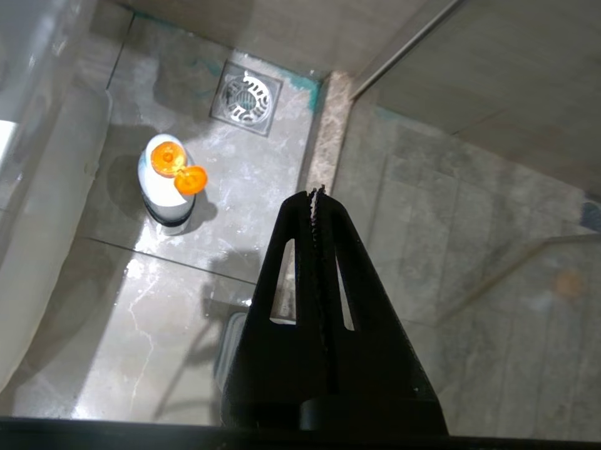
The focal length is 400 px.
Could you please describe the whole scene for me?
A black gripper points down over a shiny, grey tiled floor that looks like part of a bathroom. A white bottle with an open orange cap stands on the left, near a square metal drain. A stone strip and a glass panel separate this area from more tiled floor on the right.

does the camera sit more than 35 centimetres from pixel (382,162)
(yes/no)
Yes

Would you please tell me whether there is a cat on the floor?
No, there isn't.

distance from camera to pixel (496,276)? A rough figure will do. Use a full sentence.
Pixel (496,276) has a depth from the camera of 78 centimetres.

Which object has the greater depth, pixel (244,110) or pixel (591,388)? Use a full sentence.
Looking at pixel (244,110) and pixel (591,388), the one further back is pixel (591,388).

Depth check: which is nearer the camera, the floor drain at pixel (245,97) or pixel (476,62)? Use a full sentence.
Of the floor drain at pixel (245,97) and pixel (476,62), nearest the camera position is pixel (476,62).

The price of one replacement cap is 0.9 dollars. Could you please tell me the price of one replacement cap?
0.9 dollars

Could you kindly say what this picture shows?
It shows a black gripper above a grey tiled floor with a white, orange-capped bottle and a square metal drain.

